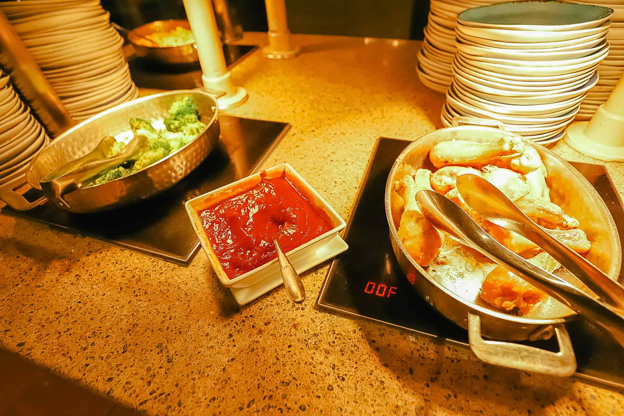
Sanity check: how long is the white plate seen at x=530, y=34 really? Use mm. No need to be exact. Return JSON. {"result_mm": 227}
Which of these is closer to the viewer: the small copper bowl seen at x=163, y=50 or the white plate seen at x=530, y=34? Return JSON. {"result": "white plate"}
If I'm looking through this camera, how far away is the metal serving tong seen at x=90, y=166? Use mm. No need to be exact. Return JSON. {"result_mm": 583}
